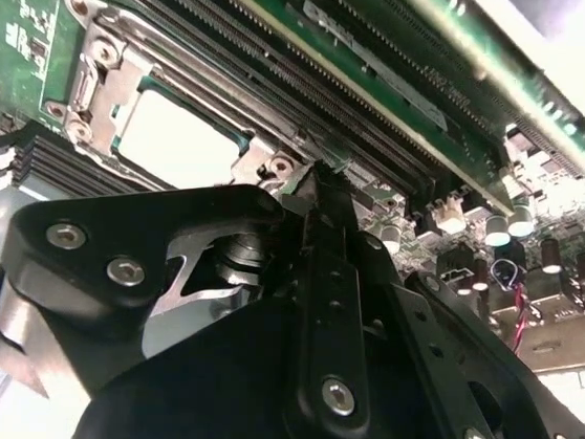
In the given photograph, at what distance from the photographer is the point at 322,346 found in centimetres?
7.0

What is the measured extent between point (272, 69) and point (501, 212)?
9.6 centimetres

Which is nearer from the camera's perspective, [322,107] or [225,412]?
[225,412]

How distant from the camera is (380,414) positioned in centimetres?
7.0

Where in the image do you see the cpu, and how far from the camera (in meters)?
[176,136], 0.151 meters

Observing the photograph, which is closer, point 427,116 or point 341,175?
point 427,116

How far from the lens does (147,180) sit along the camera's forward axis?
0.597ft

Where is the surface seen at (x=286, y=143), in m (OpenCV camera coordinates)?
(-0.002, -0.027, 0.149)

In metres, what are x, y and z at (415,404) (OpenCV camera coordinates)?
(0.021, 0.032, 0.072)

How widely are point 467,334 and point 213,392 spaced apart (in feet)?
0.217

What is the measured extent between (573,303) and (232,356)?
0.495 ft

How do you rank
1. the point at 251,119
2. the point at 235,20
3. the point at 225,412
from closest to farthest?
1. the point at 225,412
2. the point at 235,20
3. the point at 251,119

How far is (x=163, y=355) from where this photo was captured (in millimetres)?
65

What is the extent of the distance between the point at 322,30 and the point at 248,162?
2.84 inches

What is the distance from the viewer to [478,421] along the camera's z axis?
6.8cm

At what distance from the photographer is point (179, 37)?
0.413ft

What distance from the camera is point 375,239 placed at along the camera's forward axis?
124 millimetres

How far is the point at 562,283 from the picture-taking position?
6.27 inches
